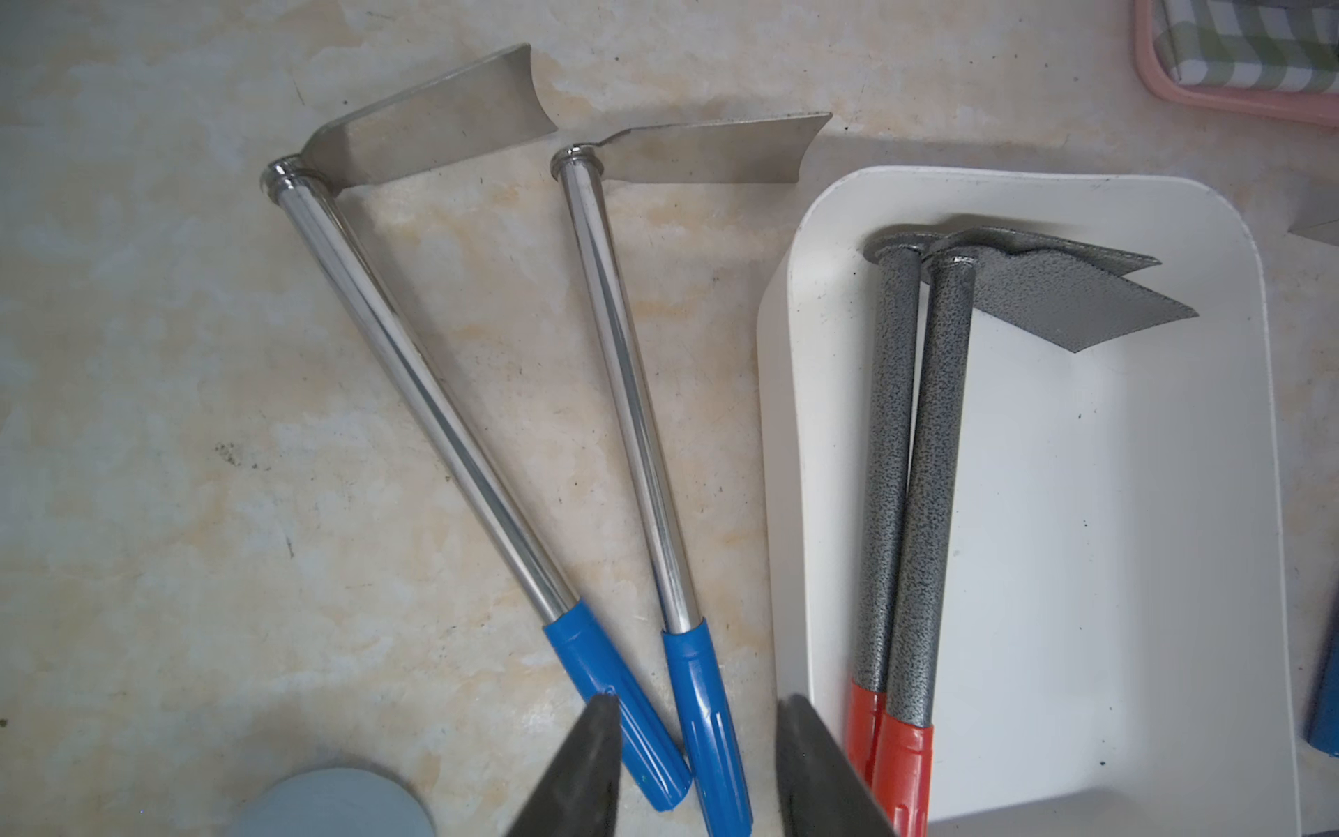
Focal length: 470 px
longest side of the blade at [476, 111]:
4.4 inches
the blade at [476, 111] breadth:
1.6 inches
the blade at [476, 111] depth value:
8.9 inches
